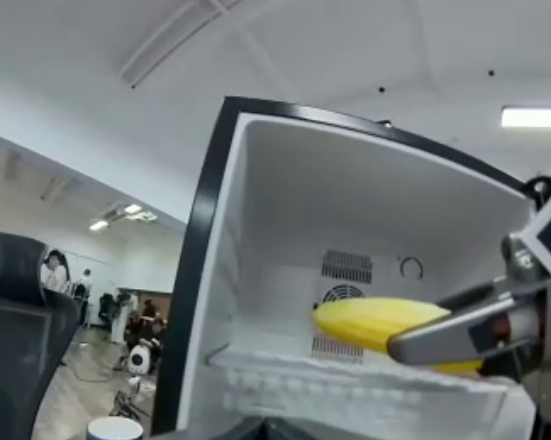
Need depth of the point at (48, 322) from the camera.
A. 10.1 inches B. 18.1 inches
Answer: B.
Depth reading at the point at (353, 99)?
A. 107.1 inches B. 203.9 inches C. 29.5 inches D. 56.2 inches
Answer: A.
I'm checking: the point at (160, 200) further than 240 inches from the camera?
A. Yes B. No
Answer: B.
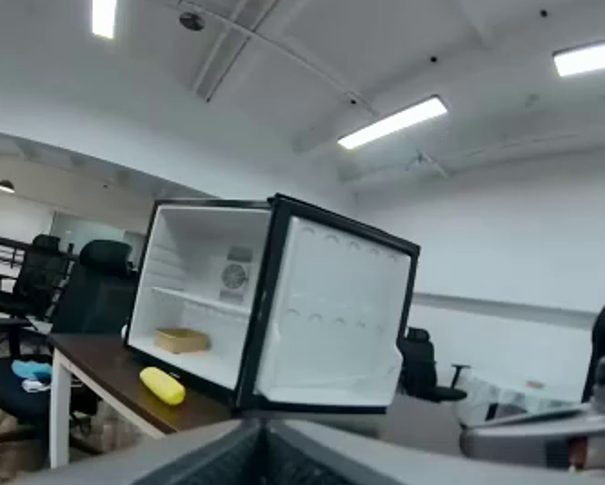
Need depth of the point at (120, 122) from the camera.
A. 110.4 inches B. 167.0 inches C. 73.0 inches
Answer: A.
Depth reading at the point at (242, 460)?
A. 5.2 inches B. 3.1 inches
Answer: B.
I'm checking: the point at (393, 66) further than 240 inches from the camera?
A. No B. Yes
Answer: A.
